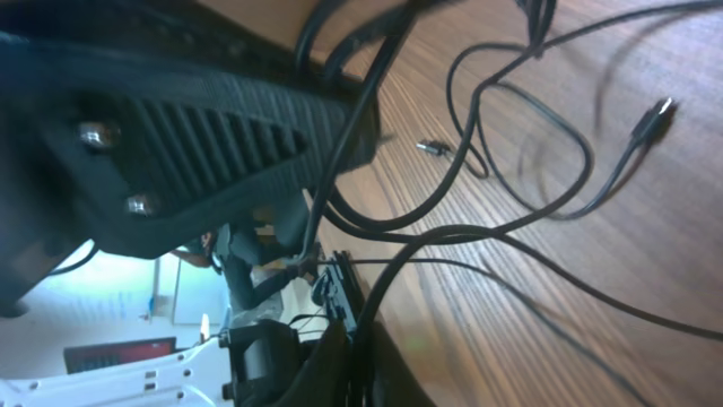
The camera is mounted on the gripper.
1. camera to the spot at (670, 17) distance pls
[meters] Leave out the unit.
0.197
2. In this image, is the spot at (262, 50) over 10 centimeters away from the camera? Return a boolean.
False
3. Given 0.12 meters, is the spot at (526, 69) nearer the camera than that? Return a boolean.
False
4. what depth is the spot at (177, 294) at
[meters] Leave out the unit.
2.905
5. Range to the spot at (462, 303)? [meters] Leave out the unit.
0.318
